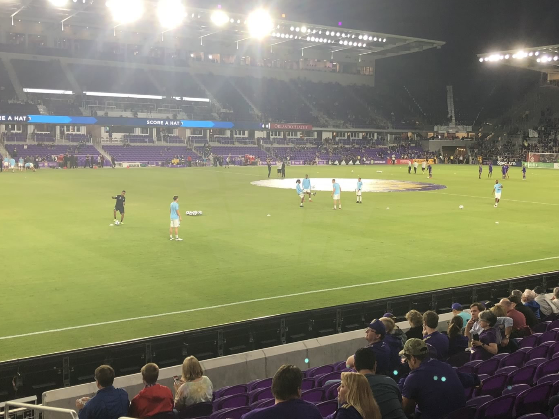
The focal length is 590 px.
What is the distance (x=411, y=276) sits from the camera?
1743 centimetres

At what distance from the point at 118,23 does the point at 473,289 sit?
2984 inches

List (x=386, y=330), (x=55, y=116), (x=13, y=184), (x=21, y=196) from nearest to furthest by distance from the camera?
(x=386, y=330)
(x=21, y=196)
(x=13, y=184)
(x=55, y=116)

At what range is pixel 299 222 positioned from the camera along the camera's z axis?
2701 centimetres

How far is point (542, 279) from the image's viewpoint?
14.8 m

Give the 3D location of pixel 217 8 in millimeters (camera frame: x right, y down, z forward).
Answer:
(-7037, -22695, 66013)

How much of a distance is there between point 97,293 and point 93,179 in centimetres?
3527

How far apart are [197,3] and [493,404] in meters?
66.5

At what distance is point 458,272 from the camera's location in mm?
17838

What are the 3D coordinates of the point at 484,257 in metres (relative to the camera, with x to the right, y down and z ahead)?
(7.00, 1.63, 20.04)

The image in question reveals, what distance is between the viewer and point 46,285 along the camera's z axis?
52.3ft

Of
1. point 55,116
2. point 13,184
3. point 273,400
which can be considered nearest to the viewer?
point 273,400

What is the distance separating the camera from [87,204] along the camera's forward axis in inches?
1256

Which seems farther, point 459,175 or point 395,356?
point 459,175

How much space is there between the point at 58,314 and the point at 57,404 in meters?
5.89

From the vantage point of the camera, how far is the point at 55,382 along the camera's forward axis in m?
9.26

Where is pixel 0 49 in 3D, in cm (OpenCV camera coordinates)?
(-3697, -2128, 7786)

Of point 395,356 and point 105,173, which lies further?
point 105,173

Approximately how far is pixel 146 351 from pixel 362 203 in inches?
1025

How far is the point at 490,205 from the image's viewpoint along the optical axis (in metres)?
34.4

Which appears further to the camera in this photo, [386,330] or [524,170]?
[524,170]

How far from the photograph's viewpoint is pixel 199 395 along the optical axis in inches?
280

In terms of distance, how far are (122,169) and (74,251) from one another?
1801 inches
